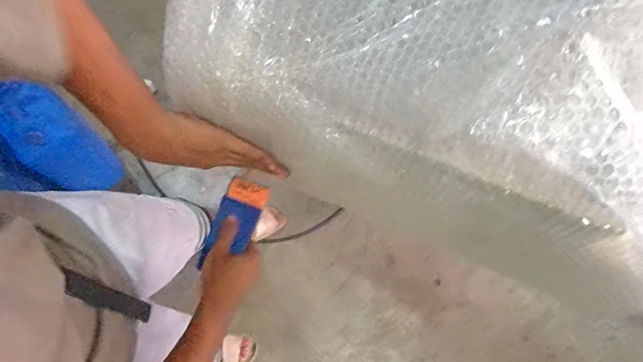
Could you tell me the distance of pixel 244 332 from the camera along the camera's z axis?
49.36 inches

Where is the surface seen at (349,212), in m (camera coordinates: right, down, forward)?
(0.101, 0.113, 1.359)

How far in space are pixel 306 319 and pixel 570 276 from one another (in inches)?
37.71

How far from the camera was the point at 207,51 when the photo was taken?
1.181ft

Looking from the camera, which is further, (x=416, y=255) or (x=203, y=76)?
(x=416, y=255)

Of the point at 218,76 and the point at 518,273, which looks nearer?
the point at 218,76

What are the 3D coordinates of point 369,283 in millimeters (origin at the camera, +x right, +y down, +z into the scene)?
(168, 358, 1324)

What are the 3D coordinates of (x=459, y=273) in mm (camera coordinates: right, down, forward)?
(484, 325, 1327)

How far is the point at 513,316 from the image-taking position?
1.312 meters

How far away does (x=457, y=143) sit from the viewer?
0.354 meters

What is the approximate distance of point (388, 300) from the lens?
131.5 centimetres

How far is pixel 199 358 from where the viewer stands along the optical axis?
1.537 feet

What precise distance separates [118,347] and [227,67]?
0.360 m

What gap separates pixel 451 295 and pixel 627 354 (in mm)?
598

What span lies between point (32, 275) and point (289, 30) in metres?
0.333

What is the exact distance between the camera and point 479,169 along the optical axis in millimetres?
358

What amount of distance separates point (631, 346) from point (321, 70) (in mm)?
1523

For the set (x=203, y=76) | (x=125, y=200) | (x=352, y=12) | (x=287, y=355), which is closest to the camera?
(x=352, y=12)

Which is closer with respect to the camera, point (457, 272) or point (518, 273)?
point (518, 273)

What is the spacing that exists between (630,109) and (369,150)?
0.681ft

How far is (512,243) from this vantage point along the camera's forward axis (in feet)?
1.436

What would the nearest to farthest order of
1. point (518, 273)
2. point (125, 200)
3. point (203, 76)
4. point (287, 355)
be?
point (203, 76), point (518, 273), point (125, 200), point (287, 355)

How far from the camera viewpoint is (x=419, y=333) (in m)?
1.295
